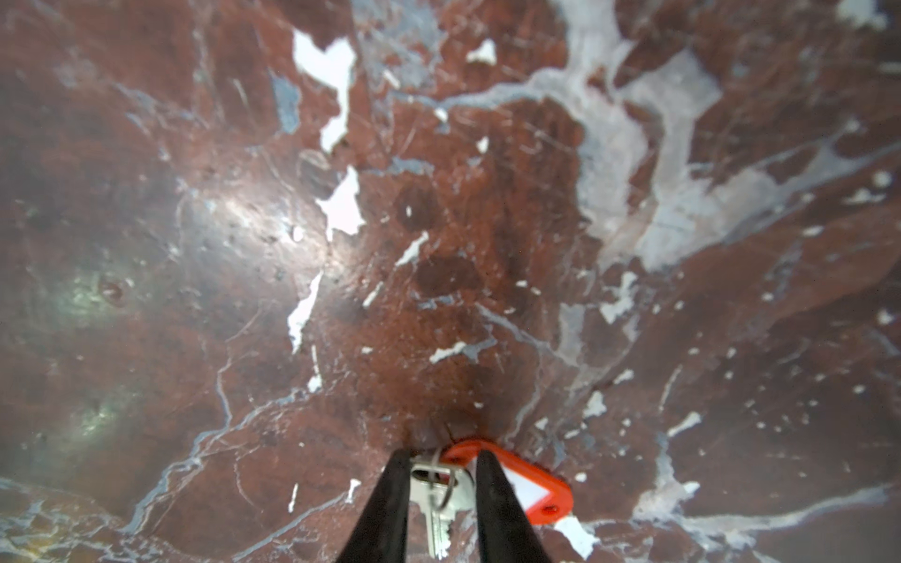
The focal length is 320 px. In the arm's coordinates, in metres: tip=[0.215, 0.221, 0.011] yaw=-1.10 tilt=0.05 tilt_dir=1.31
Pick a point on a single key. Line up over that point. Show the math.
Single key: at (439, 487)
Spot straight below the gripper: (435, 459)
Offset right in the image ≈ 0.000 m
Offset up in the image ≈ -0.010 m
Image right, in the arm's axes = (cos(yaw), sin(yaw)) = (cos(-1.10), sin(-1.10)) = (0.454, -0.891)
Image up, in the arm's axes = (-sin(yaw), cos(yaw)) = (0.891, 0.454)
Move = offset right * image right + offset up * image up = 0.000 * (0.454, -0.891) + (-0.010) * (0.891, 0.454) = (-0.009, -0.005) m
Goal = tip + move = (0.215, 0.221) + (-0.009, -0.005) = (0.206, 0.216) m
Length of the move = sqrt((-0.009)^2 + (-0.005)^2) = 0.010 m
Already lined up (within 0.02 m)? 0.010 < 0.02, so yes
